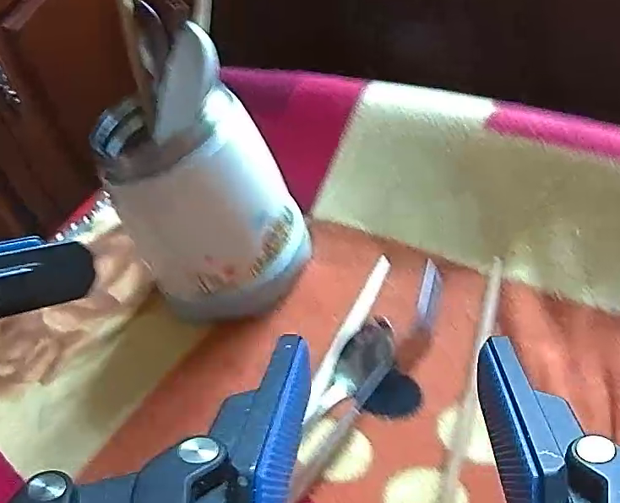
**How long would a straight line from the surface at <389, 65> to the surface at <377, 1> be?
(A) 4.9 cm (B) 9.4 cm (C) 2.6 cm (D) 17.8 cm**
D

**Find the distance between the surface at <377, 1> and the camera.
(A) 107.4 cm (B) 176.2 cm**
A

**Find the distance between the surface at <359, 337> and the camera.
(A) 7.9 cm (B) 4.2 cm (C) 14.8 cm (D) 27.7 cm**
D

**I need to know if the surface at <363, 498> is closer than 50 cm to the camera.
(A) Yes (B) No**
A

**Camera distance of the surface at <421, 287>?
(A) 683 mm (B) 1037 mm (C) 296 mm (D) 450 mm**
C

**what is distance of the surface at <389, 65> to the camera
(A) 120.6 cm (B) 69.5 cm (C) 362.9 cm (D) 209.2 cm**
A

